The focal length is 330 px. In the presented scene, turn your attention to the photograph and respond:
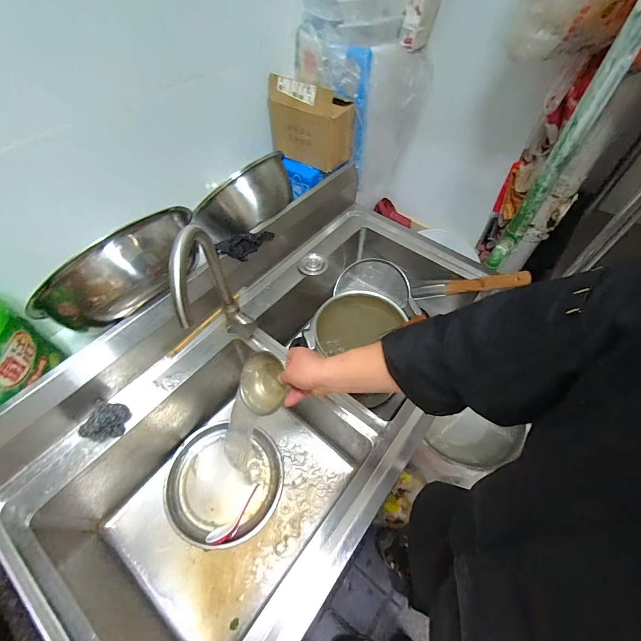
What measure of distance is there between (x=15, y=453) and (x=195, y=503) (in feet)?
1.263

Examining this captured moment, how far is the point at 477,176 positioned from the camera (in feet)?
4.317

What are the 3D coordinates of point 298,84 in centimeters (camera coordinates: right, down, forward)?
(-6.1, -65.6, 90.6)

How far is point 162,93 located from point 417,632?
6.939 ft

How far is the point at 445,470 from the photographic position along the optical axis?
43.60 inches

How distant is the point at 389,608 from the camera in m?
1.137

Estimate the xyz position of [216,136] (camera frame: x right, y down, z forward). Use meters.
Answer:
(-0.437, -0.774, 1.369)

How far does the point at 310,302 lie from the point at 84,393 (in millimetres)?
750

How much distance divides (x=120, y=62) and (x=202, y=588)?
63.27 inches

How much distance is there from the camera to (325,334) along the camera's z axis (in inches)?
34.47

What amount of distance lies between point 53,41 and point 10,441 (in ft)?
4.074

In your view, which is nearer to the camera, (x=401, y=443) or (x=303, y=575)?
(x=303, y=575)

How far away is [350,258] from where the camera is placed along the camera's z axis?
115.3cm

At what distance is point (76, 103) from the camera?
48.78 inches

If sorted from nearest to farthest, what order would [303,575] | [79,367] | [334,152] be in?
1. [303,575]
2. [79,367]
3. [334,152]

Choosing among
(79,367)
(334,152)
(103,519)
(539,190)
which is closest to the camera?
(79,367)

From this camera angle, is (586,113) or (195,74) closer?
(586,113)

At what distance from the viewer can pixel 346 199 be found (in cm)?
113.6

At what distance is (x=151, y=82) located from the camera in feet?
3.930

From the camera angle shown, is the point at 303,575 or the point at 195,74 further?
the point at 195,74

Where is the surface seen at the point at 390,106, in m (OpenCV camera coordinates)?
(0.216, -0.660, 1.004)

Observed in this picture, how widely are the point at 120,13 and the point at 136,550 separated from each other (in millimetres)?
1508

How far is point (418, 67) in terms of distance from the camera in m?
1.035
